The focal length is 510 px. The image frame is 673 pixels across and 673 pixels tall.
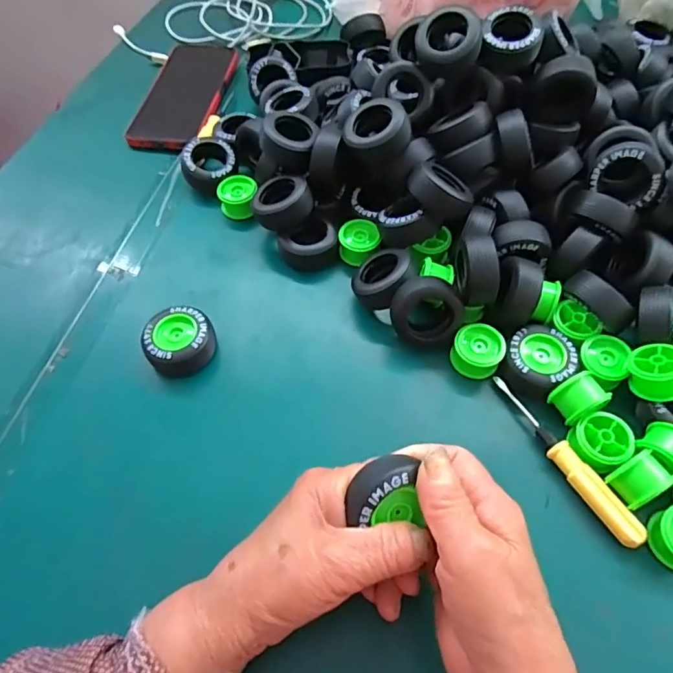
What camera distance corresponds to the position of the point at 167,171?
0.482m

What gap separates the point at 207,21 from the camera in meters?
0.626

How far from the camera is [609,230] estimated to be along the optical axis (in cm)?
36.7

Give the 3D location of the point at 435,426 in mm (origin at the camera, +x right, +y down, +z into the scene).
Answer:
(65, 59, 335)

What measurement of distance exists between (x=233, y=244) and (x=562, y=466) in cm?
30.5

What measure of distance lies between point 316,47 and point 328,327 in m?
0.348

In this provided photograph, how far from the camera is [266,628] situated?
0.227 m

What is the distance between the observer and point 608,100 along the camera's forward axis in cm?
43.3

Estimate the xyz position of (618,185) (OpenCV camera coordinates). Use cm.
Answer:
(21.5, -11.5, 38.8)

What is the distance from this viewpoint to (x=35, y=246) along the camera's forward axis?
436 millimetres

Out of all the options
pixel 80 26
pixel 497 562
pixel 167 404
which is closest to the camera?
pixel 497 562

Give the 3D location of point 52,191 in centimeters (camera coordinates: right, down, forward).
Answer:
(-26.2, -13.3, 47.1)

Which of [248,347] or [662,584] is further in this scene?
[248,347]

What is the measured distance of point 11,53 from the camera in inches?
41.90

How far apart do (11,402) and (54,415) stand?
3.6 cm

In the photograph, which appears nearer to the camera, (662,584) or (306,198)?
(662,584)

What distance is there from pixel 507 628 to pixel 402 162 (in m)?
0.310

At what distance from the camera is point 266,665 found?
0.862 ft

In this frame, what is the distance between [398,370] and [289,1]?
21.76 inches

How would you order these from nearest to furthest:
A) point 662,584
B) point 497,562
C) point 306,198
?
point 497,562
point 662,584
point 306,198

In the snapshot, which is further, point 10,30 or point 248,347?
point 10,30

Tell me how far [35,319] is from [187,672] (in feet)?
0.931

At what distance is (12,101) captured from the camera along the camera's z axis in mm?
1134
